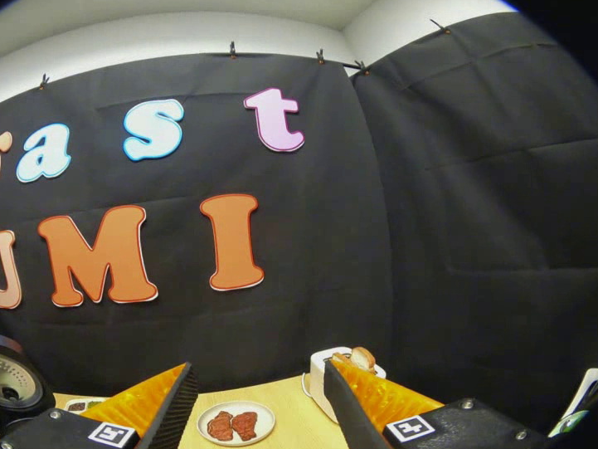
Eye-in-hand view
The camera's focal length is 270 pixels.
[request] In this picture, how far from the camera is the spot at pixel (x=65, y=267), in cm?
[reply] 53.7
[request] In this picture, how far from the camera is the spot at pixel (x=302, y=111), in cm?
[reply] 85.7
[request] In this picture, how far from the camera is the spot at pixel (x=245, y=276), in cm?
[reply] 74.9
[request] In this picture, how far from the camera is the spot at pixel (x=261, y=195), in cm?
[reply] 77.9
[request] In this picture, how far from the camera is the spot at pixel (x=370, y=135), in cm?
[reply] 98.8
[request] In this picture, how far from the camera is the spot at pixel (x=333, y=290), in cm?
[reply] 85.3
